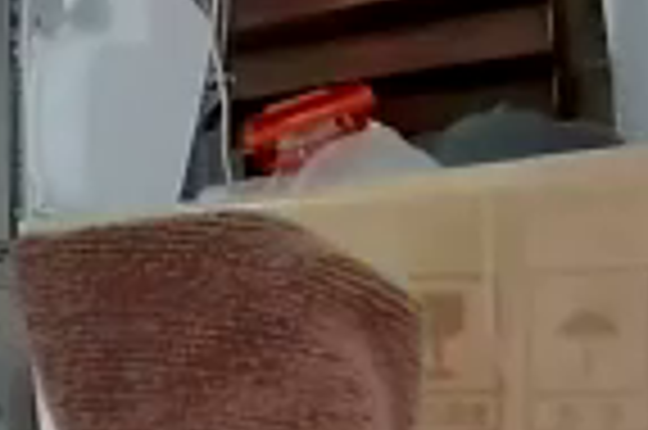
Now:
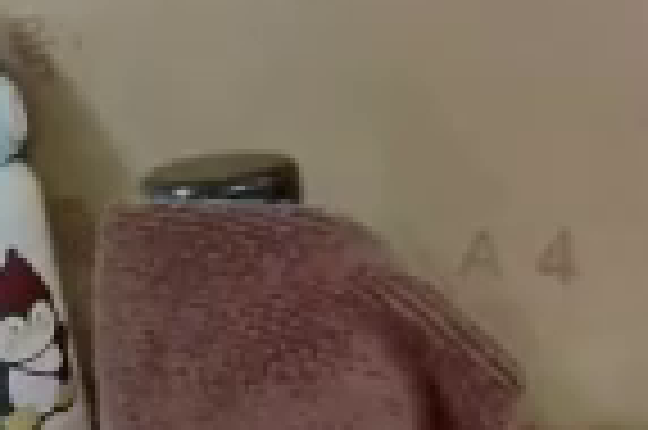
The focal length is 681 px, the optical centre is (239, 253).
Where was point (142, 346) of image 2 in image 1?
moved
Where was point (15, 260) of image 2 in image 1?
out of view
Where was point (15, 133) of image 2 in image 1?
out of view
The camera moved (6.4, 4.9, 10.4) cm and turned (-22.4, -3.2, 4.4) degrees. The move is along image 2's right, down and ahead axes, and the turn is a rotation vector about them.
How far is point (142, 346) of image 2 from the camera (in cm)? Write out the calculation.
In image 1: it moved, so can't triangulate
Depth ≈ 9.4 cm
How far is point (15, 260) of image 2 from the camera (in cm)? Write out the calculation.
In image 1: out of view, so can't triangulate
Depth ≈ 23.4 cm
